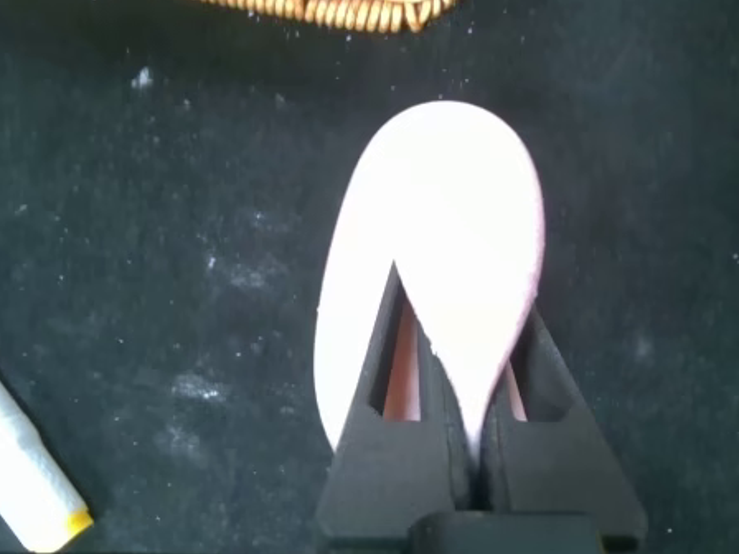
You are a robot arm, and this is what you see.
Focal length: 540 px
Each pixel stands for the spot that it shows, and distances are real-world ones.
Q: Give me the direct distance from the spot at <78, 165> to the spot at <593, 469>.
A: Roughly 6.1 inches in a straight line.
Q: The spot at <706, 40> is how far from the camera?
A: Looks like 5.5 inches.
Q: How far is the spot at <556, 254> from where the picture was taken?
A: Around 5.6 inches.
